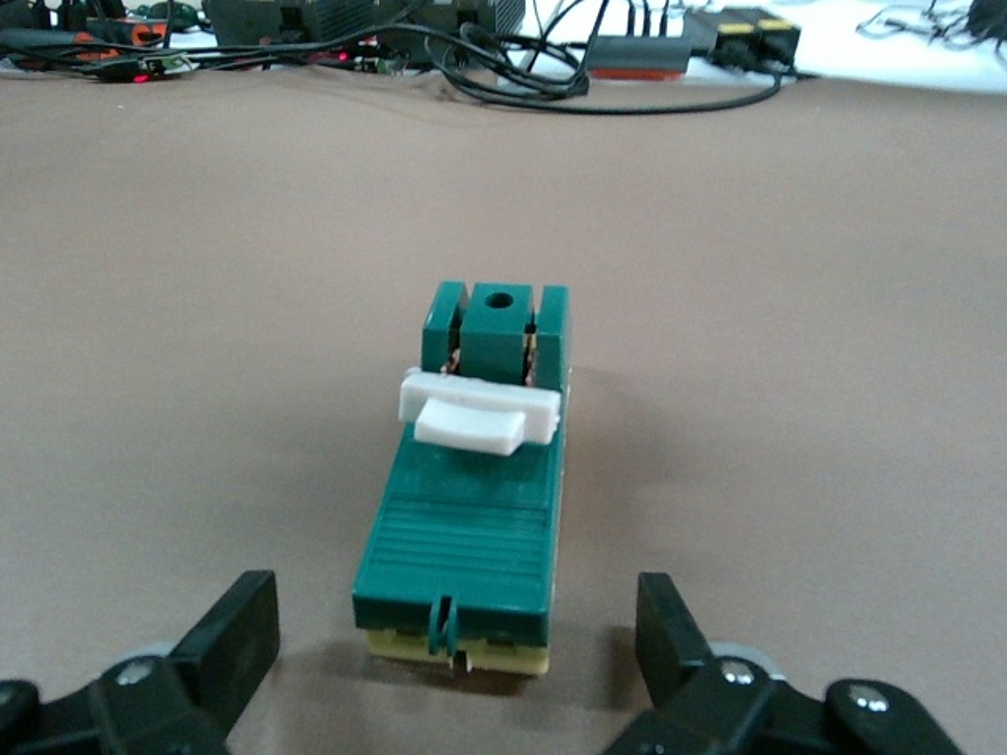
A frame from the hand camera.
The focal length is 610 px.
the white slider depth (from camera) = 14.1 cm
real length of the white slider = 3.7 cm
